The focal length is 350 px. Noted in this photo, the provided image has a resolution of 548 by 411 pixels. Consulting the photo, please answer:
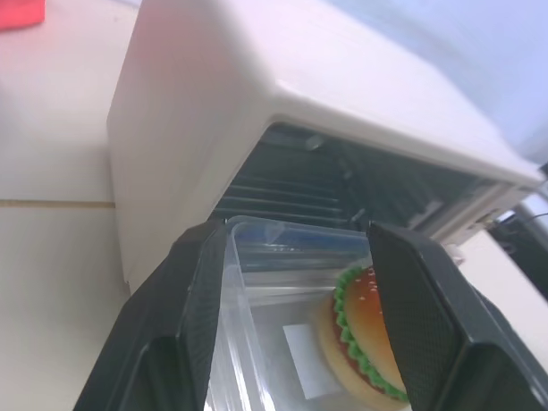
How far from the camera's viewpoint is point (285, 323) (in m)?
0.267

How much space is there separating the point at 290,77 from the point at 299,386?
203 mm

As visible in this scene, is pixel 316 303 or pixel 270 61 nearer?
pixel 270 61

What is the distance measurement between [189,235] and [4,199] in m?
0.225

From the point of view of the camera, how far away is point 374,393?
9.59 inches

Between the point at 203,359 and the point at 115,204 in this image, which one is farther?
the point at 115,204

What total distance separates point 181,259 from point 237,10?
0.437 ft

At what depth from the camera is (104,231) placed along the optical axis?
0.828ft

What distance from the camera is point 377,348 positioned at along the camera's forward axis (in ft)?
0.756

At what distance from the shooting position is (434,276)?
66mm

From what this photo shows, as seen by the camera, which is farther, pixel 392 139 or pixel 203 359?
pixel 392 139

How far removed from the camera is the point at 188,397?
0.214 feet

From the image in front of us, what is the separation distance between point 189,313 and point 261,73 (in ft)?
0.322

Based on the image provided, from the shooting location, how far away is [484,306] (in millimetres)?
62

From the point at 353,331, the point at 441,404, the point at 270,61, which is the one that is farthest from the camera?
the point at 353,331

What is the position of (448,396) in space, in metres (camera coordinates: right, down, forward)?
(0.031, 0.034, 0.062)

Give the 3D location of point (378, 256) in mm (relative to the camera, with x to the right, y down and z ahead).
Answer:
(28, 14, 93)

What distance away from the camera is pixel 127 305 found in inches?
2.57

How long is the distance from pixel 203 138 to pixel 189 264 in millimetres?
93

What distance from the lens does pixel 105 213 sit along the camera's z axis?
0.264 meters

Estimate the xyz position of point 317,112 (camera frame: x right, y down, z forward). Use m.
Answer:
(0.017, -0.036, 0.136)

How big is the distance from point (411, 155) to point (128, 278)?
18.6cm

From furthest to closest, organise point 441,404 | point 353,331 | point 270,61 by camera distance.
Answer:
point 353,331, point 270,61, point 441,404
